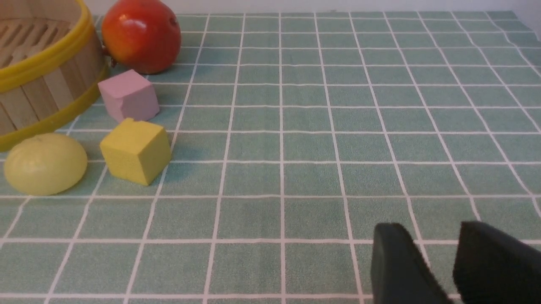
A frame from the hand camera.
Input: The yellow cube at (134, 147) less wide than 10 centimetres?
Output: yes
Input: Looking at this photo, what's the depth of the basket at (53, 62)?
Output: 0.331 metres
